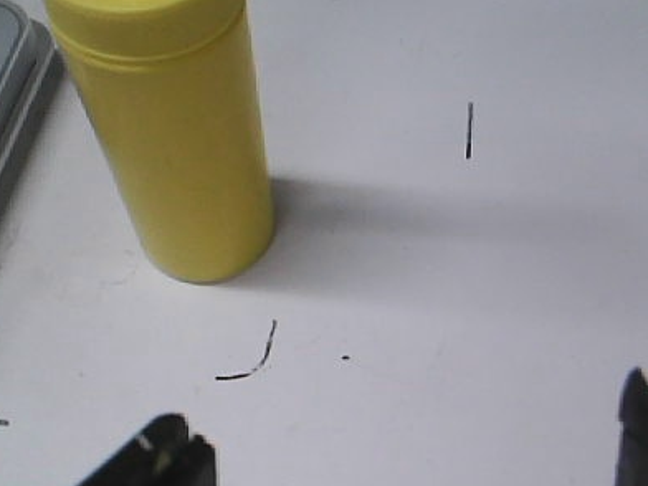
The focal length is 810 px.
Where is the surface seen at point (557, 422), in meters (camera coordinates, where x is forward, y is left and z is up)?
(0.342, -0.100, -0.077)

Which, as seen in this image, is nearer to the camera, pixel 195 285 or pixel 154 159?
pixel 154 159

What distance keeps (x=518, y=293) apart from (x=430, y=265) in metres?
0.04

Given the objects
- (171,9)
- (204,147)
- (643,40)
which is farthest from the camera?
(643,40)

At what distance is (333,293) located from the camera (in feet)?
1.24

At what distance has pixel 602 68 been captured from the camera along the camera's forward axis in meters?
0.45

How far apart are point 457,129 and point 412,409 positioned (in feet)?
0.52

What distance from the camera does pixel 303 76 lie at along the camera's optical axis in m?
0.45

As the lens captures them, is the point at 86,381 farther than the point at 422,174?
No

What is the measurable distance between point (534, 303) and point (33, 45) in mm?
276

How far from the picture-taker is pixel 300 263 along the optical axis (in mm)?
386

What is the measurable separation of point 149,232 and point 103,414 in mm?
78

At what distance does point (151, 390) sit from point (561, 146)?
0.24 meters

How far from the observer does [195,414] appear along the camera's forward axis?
1.143 ft

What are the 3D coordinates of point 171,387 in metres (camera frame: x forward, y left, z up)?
(0.355, 0.065, -0.062)

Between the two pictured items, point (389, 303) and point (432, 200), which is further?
point (432, 200)

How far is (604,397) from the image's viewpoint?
0.35 metres

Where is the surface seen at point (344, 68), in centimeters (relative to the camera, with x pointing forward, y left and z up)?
(45.0, -1.2, 9.6)

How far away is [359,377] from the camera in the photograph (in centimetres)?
35.6

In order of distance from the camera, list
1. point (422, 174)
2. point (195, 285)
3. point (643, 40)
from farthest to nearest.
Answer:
point (643, 40) → point (422, 174) → point (195, 285)

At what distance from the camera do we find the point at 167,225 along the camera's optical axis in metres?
0.34

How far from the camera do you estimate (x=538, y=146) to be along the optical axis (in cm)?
42.0

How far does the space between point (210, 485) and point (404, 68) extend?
363 millimetres
